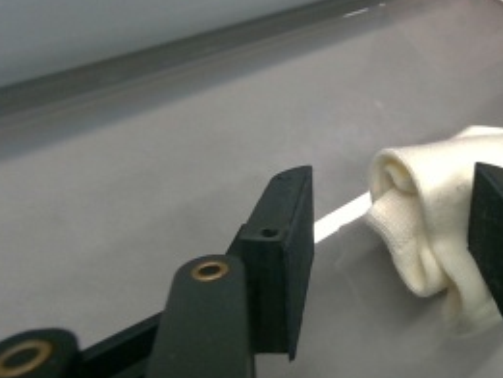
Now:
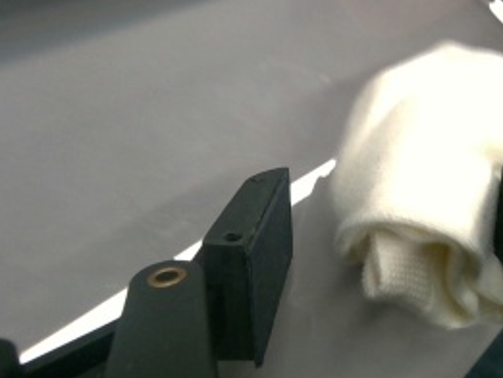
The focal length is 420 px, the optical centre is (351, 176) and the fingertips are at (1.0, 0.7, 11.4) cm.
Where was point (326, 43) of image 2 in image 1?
[406, 85]
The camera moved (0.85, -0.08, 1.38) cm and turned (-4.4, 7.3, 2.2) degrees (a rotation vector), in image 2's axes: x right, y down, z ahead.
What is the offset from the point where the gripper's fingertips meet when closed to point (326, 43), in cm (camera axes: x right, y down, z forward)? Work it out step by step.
Same point in image 1: (406, 85)
Lens distortion: small
Corrected for the turn = (406, 85) rotated by (4.4, -7.3, -2.2) degrees = (349, 50)
Disparity in x = 349 - 326 = 23 px
Pixels from centre = 349 - 351 = -2 px
Depth = (focal length · move right - pixels from centre · move ahead) / disparity = (420 · 0.85 - (-2) · 1.38) / 23 = (357 - (-2.76)) / 23 = 359.76 / 23 = 15.6 cm
Right of the camera = (x - centre x) · depth / focal length = (326 - 351) · 15.6 / 420 = -0.9 cm
Down from the camera = (y - centre y) · depth / focal length = (43 - 176) · 15.6 / 420 = -4.9 cm
Offset = (right, down, depth) - fingertips = (-0.9, -4.9, 15.6) - (1.0, 0.7, 11.4) = (-1.9, -5.6, 4.2) cm
If I closed now, would that point be between the fingertips? no
